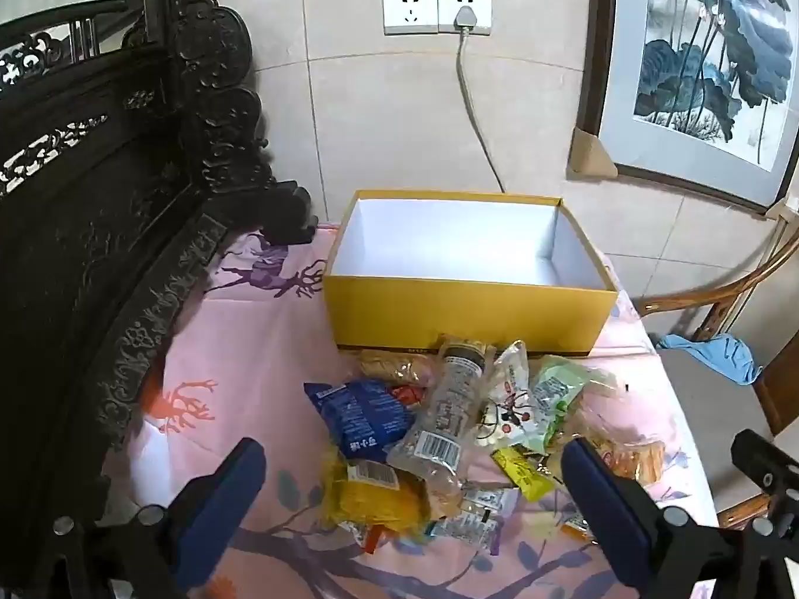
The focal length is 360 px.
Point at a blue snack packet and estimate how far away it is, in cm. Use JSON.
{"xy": [365, 420], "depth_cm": 34.7}
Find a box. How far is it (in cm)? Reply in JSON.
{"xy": [420, 266], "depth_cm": 57.2}
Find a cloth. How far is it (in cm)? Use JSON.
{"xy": [711, 353], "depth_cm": 73.3}
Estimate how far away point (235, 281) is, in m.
0.557
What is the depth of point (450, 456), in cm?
29.3
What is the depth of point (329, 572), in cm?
27.3
